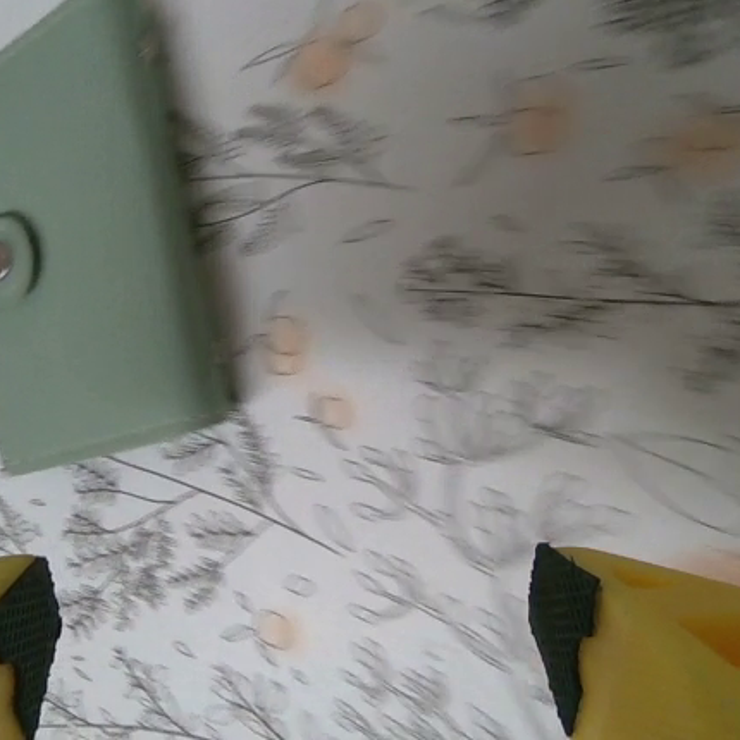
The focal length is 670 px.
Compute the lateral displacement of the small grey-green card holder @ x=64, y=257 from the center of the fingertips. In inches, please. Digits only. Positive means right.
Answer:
-2.1
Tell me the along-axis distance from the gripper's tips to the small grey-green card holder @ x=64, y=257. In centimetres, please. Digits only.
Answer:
8.6
